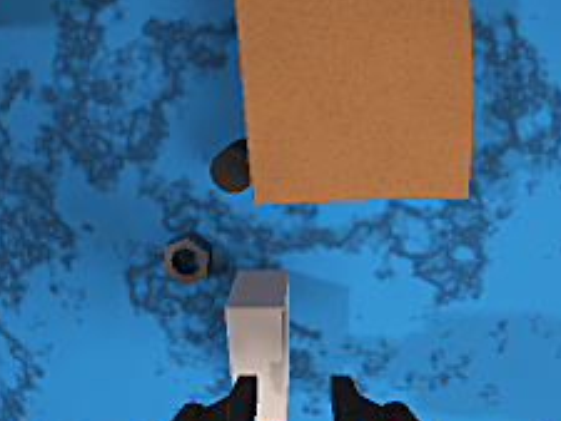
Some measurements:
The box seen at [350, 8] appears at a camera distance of 0.11 metres.
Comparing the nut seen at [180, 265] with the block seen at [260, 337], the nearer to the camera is the block.
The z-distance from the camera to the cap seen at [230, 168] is 0.15 metres.
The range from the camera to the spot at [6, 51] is 0.17 metres.
